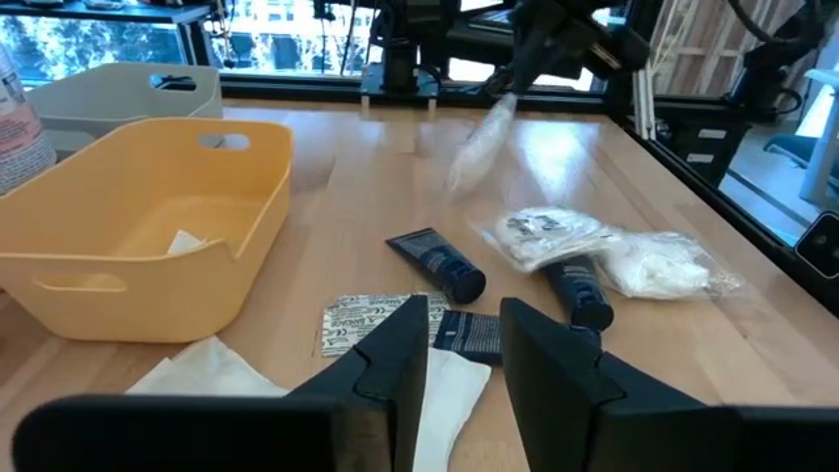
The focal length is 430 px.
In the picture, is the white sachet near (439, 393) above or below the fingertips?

below

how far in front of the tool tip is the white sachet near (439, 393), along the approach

104 mm

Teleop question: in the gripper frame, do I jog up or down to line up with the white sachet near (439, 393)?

down

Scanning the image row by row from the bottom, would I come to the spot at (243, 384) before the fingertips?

yes

